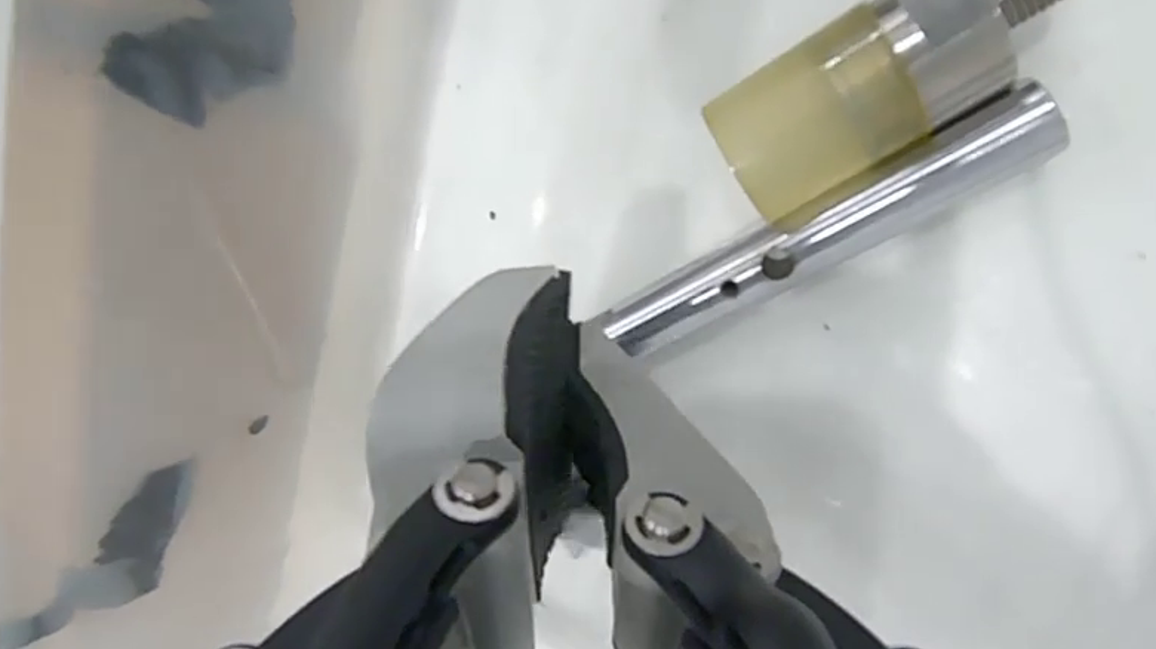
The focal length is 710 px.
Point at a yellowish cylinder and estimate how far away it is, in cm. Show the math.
Pixel: (830, 105)
Edges: (782, 55), (855, 175)
Apparent span = √((855 − 782)² + (175 − 55)²) = 140 px
Real span ≈ 2.5 cm
Distance from the camera = focal length × real span ÷ apparent span = 710 × 2.5 ÷ 140 = 12.7 cm
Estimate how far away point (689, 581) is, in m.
0.08
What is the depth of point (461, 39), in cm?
16.6
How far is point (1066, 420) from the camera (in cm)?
13.0
